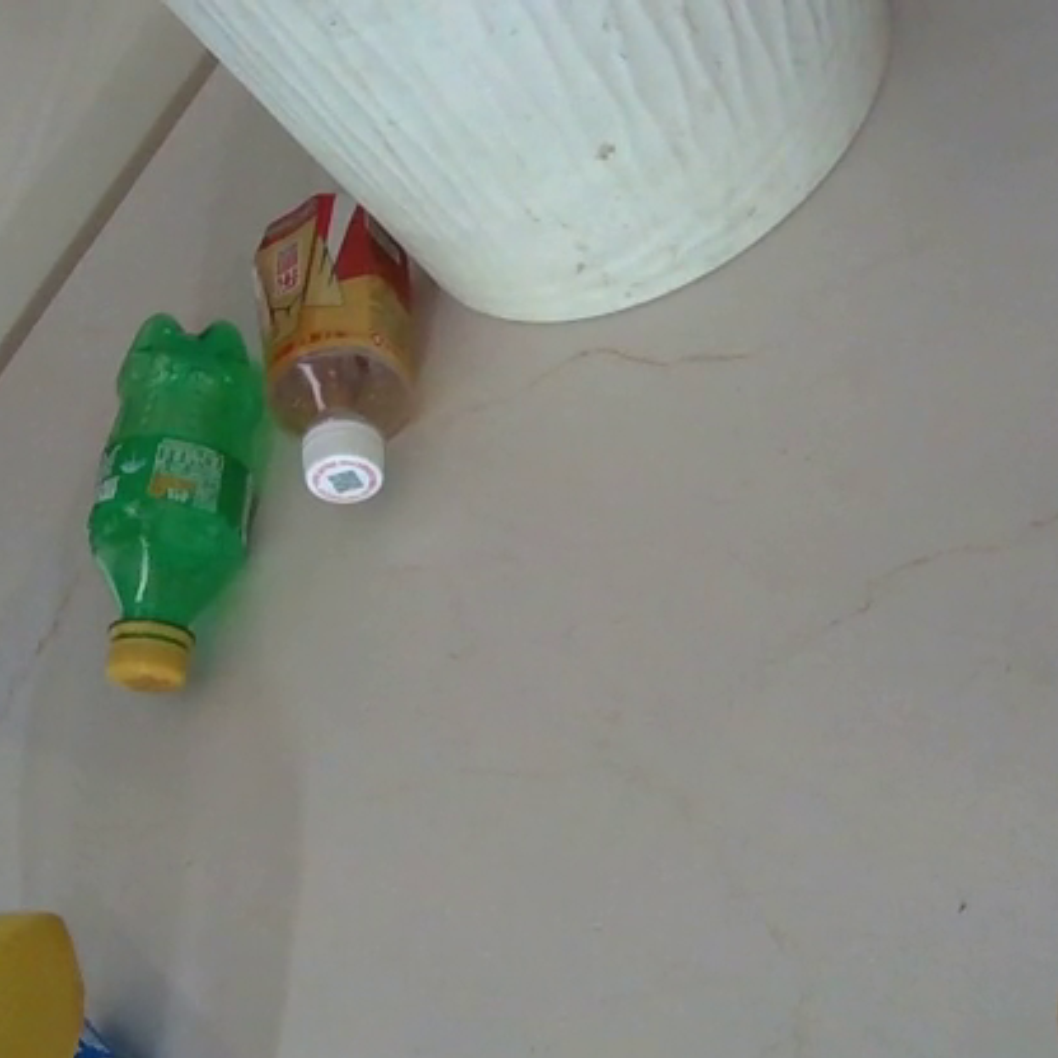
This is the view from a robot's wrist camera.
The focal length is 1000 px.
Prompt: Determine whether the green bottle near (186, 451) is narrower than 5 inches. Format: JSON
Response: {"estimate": true}

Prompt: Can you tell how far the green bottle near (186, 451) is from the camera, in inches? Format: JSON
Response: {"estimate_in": 15.7}

